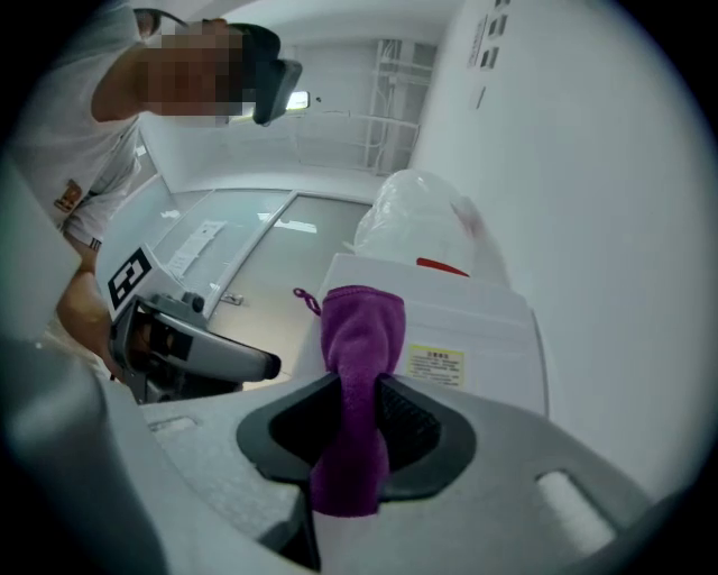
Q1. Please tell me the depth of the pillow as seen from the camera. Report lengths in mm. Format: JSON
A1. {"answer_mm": null}

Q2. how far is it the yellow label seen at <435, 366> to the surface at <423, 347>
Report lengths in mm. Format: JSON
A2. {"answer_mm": 20}

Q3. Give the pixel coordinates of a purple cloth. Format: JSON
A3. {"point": [361, 337]}

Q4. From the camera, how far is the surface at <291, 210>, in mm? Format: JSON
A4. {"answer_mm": 1564}

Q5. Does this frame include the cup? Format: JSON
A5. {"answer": false}

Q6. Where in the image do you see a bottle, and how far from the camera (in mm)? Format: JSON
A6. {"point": null, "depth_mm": null}

